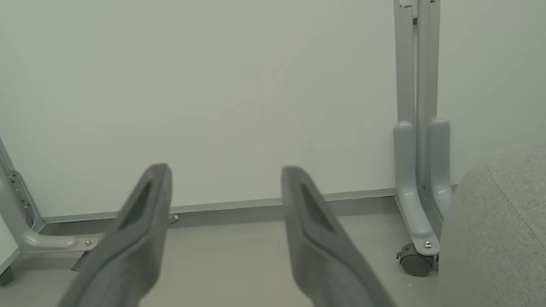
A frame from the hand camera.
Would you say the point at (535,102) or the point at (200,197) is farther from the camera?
The point at (200,197).

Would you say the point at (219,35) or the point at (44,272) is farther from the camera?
The point at (44,272).

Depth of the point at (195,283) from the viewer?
Around 831 millimetres.

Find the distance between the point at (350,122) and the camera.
Around 849 millimetres.

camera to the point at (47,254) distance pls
Around 911 millimetres.

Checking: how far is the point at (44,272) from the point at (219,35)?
Around 727 millimetres.

